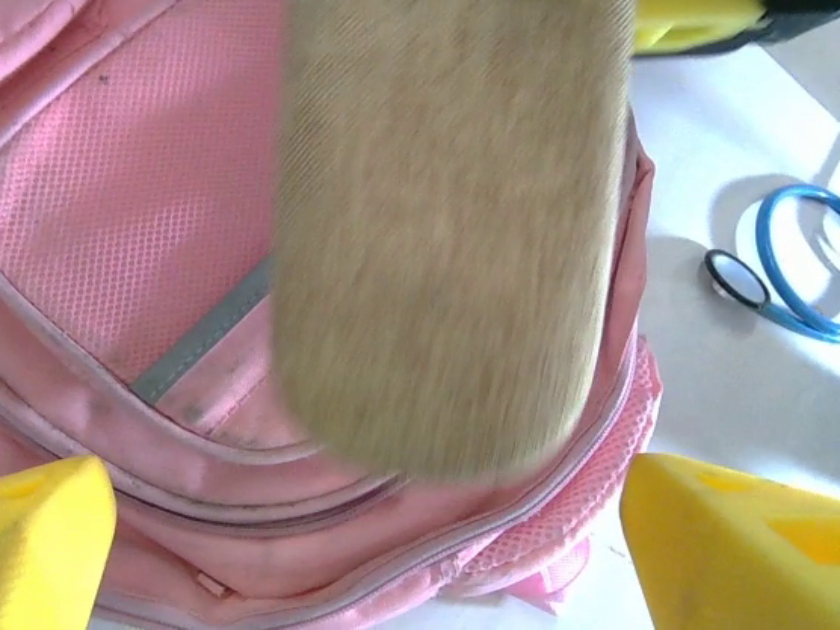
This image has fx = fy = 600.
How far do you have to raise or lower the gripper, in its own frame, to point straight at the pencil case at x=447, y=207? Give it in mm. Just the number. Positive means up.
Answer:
41
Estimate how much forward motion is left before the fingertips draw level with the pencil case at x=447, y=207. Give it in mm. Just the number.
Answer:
14
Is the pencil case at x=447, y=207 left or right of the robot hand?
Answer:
right
